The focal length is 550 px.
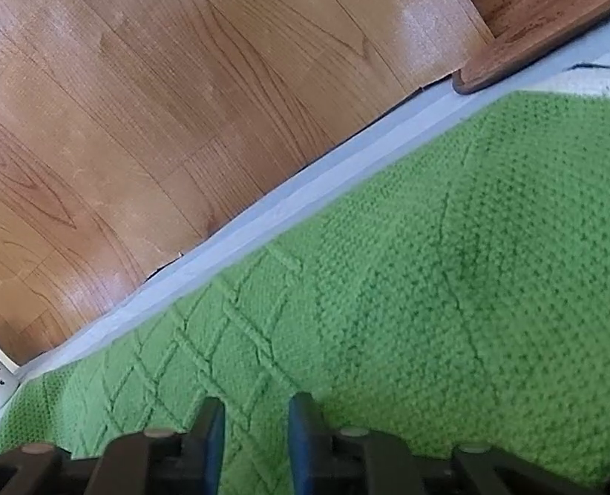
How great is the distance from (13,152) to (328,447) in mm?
529

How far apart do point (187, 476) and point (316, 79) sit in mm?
381

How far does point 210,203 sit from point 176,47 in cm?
14.3

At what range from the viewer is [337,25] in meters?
0.400

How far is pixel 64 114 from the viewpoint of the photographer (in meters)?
0.480

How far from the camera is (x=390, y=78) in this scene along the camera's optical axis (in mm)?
408

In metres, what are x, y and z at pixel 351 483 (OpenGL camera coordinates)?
(0.008, -0.039, -0.086)

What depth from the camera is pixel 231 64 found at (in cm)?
43.2

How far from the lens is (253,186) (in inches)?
18.89

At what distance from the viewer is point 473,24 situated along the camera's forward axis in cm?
36.4

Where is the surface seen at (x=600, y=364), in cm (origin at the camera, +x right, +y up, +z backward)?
(5.8, -2.2, -9.6)

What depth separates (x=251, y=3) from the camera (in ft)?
1.332

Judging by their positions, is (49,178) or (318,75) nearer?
(318,75)

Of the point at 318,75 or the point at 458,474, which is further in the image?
the point at 318,75

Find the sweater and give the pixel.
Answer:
(490,263)

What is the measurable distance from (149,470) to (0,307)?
643mm

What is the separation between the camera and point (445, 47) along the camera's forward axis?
0.380 metres

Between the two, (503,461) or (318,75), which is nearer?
(503,461)
